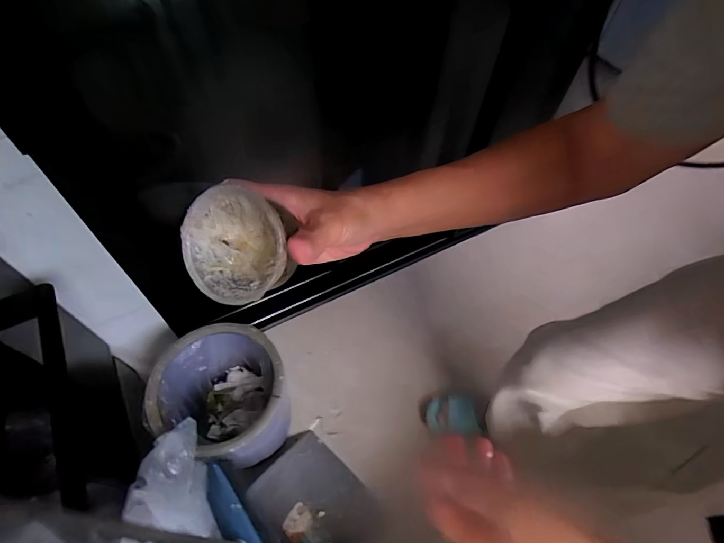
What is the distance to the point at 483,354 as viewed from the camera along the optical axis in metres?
1.283

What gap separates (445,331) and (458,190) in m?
1.000

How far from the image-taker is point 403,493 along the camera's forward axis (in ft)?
2.955

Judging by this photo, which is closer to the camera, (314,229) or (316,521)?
(314,229)

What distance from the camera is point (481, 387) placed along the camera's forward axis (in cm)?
126.3

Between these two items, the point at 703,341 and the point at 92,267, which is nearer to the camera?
the point at 703,341

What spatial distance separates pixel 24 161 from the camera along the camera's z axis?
47.5 cm

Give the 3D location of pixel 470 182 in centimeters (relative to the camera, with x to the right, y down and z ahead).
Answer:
(8.8, -7.2, 32.4)

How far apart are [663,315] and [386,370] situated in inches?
32.31

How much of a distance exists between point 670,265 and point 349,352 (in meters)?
0.987

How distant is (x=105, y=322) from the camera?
0.758m

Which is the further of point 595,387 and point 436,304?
point 436,304

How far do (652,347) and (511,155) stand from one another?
1.141 ft

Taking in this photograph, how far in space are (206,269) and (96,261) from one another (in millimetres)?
512

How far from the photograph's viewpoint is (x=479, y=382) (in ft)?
4.151

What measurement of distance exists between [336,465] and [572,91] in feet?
3.770

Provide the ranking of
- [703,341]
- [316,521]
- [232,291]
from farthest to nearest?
[316,521] > [703,341] > [232,291]

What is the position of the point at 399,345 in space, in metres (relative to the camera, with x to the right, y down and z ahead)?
(0.115, 0.227, 1.228)

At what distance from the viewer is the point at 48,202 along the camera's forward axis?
1.754 ft

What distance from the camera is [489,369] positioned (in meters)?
1.277

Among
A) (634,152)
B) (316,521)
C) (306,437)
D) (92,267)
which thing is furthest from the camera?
(306,437)

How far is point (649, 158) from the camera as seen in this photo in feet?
0.995

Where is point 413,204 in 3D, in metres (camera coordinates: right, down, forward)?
(0.041, -0.053, 0.317)
